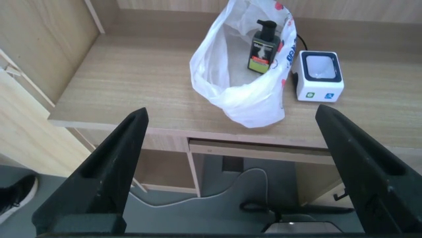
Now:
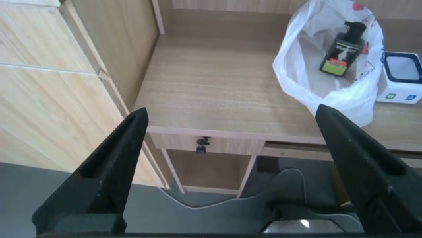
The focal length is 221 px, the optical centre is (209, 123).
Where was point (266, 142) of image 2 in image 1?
[189, 139]
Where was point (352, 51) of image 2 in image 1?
[268, 49]
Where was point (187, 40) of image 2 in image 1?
[125, 39]
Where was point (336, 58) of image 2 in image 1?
[257, 56]
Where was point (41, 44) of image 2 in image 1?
out of view
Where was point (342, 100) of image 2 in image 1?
[239, 96]
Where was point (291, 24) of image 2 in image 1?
[214, 23]
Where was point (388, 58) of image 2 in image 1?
[308, 57]
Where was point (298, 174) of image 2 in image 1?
[262, 174]
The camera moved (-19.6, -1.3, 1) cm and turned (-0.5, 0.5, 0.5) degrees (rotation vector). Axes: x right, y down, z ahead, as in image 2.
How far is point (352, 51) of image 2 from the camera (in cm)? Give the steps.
Same point in image 1: (268, 49)
Lens distortion: small
With the camera's turn undone = (268, 49) rotated by (0.5, -0.5, -0.5) degrees = (265, 47)
Disparity in x = 265 - 352 = -87 px
Pixels from centre = 265 - 209 = 56 px
Depth = (focal length · move right - pixels from centre · move ahead) / disparity = (221 · (-19.6) - 56 · 1) / (-87) = (-4331.6 - 56) / (-87) = -4387.6 / (-87) = 50.4 cm
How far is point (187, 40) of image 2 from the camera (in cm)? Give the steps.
Same point in image 1: (125, 39)
Lens distortion: small
With the camera's turn undone = (125, 39) rotated by (0.5, -0.5, -0.5) degrees = (122, 37)
Disparity in x = 122 - 187 = -65 px
Pixels from centre = 122 - 209 = -87 px
Depth = (focal length · move right - pixels from centre · move ahead) / disparity = (221 · (-19.6) - (-87) · 1) / (-65) = (-4331.6 - (-87)) / (-65) = -4244.6 / (-65) = 65.3 cm
